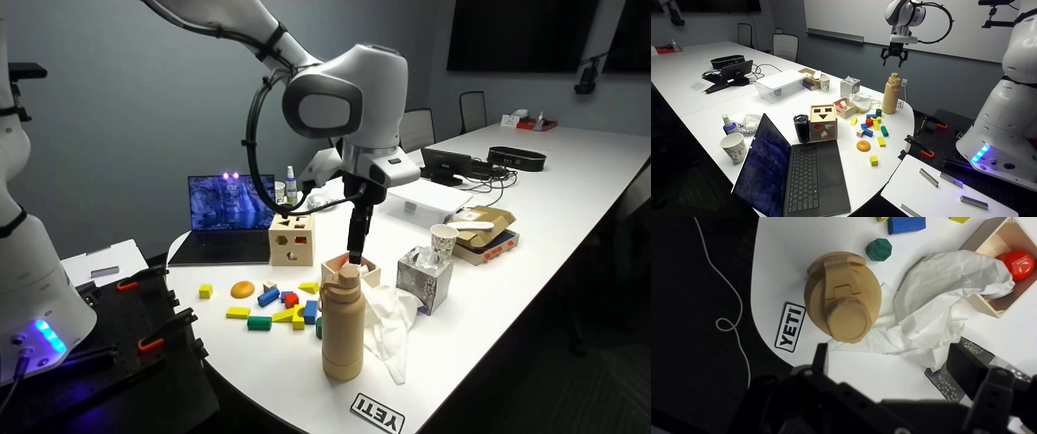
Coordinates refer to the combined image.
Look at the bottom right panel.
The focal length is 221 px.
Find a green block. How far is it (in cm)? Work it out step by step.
Position in the image: (879, 249)
Opposite edges: (869, 258), (889, 242)
Size in pixels = √((889 - 869)² + (258 - 242)²) = 26 px
Actual size ≈ 4.6 cm
Depth = focal length × actual size / size in pixels = 221 × 4.6 / 26 = 39.1 cm
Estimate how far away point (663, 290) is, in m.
1.225
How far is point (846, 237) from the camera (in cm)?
43.5
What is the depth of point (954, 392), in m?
0.430
